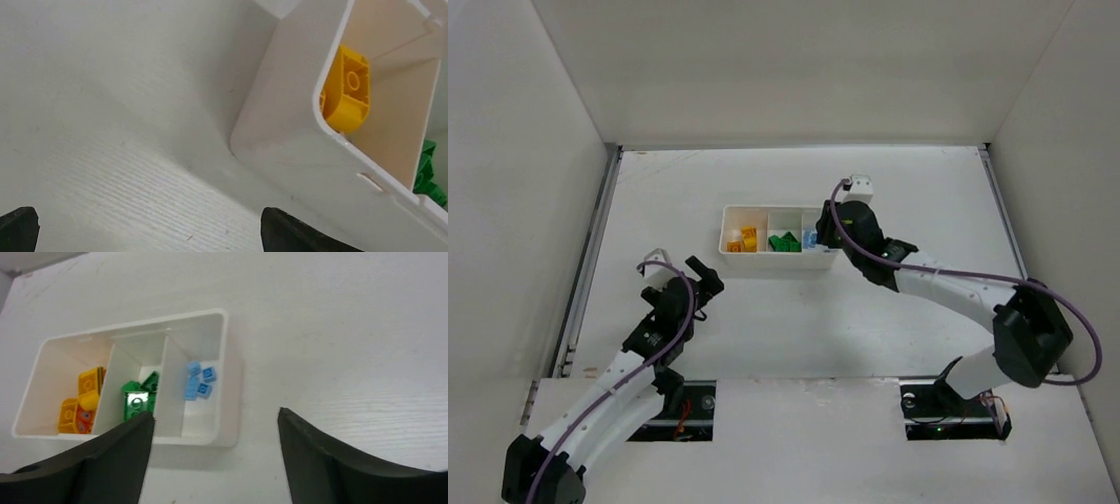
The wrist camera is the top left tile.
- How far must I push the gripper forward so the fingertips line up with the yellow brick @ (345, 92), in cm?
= 12.7
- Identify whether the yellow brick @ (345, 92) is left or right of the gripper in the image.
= right
